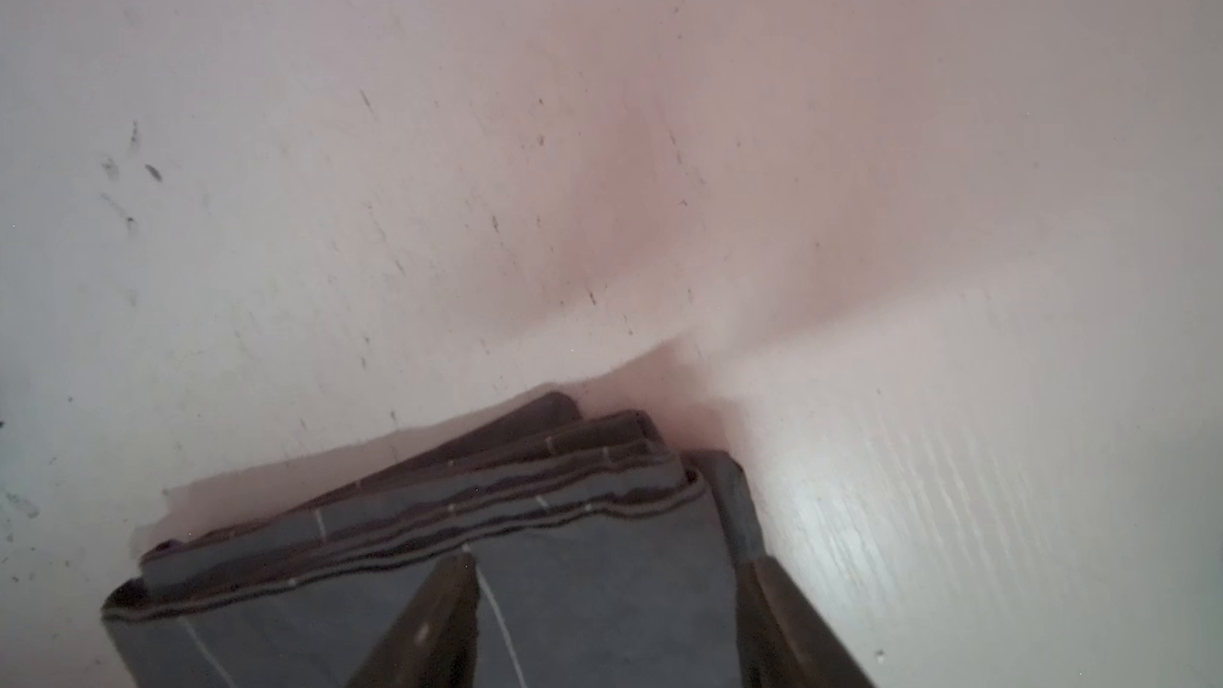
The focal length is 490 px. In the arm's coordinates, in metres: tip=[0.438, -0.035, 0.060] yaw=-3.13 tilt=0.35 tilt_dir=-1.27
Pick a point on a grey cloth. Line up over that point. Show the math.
Grey cloth: pixel (599, 534)
Where the gripper would land: (640, 491)
Gap right in the image ≈ -0.011 m
Gap up in the image ≈ -0.012 m
Image right, in the arm's axes = (cos(yaw), sin(yaw)) = (cos(-3.13), sin(-3.13)) = (-1.000, -0.012)
Image up, in the arm's axes = (-sin(yaw), cos(yaw)) = (0.012, -1.000)
Move = gap right × image right + gap up × image up = -0.011 × (-1.000, -0.012) + (-0.012) × (0.012, -1.000) = (0.011, 0.012) m
New position = tip + move = (0.438, -0.035) + (0.011, 0.012) = (0.449, -0.023) m
Distance to move = √(0.011² + 0.012²) = 0.016 m
Already lined up (within 0.02 m)? 0.016 < 0.02, so yes
